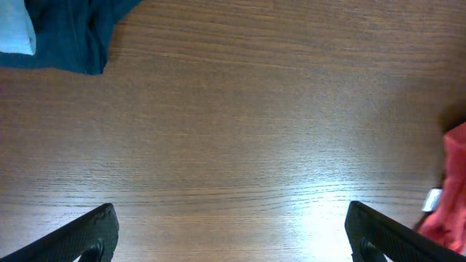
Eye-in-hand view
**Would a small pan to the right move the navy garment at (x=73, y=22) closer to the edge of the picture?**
yes

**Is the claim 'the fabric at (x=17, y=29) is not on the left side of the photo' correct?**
no

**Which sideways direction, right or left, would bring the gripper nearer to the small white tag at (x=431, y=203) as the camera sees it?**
right

